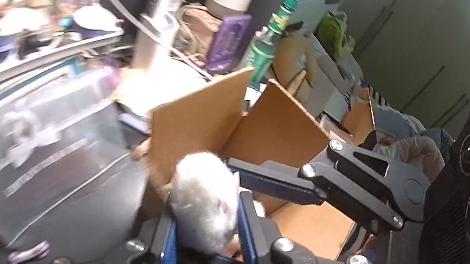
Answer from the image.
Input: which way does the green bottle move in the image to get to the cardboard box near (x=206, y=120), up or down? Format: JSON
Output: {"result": "down"}
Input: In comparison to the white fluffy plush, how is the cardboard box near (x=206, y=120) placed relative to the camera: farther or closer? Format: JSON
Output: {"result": "farther"}
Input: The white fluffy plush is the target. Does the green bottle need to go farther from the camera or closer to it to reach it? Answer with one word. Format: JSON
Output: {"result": "closer"}
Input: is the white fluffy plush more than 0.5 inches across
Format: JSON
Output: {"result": true}
